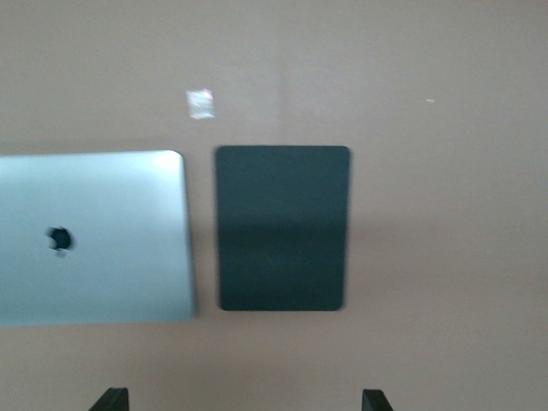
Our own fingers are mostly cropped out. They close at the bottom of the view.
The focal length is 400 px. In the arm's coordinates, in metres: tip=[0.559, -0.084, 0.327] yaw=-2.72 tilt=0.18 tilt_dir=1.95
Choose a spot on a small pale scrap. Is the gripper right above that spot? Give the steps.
Small pale scrap: at (201, 99)
Going straight down, the gripper lands at: (264, 227)
Error right in the image ≈ -0.069 m
Error up in the image ≈ 0.152 m
Image right, in the arm's axes = (cos(yaw), sin(yaw)) = (cos(-2.72), sin(-2.72)) = (-0.912, -0.409)
Image up, in the arm's axes = (-sin(yaw), cos(yaw)) = (0.409, -0.912)
Move = error right * image right + error up * image up = -0.069 * (-0.912, -0.409) + 0.152 * (0.409, -0.912) = (0.125, -0.110) m
New position = tip + move = (0.559, -0.084) + (0.125, -0.110) = (0.684, -0.194) m
Distance to move = sqrt(0.125^2 + (-0.110)^2) = 0.167 m
Lined up (within 0.02 m)? 0.167 >= 0.02, so no
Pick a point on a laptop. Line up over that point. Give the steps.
Laptop: at (56, 239)
Going straight down, the gripper lands at: (264, 227)
Error right in the image ≈ -0.256 m
Error up in the image ≈ -0.007 m
Image right, in the arm's axes = (cos(yaw), sin(yaw)) = (cos(-2.72), sin(-2.72)) = (-0.912, -0.409)
Image up, in the arm's axes = (-sin(yaw), cos(yaw)) = (0.409, -0.912)
Move = error right * image right + error up * image up = -0.256 * (-0.912, -0.409) + (-0.007) * (0.409, -0.912) = (0.231, 0.111) m
New position = tip + move = (0.559, -0.084) + (0.231, 0.111) = (0.790, 0.027) m
Distance to move = sqrt(0.231^2 + 0.111^2) = 0.256 m
Lined up before moving (within 0.02 m)? 0.256 >= 0.02, so no
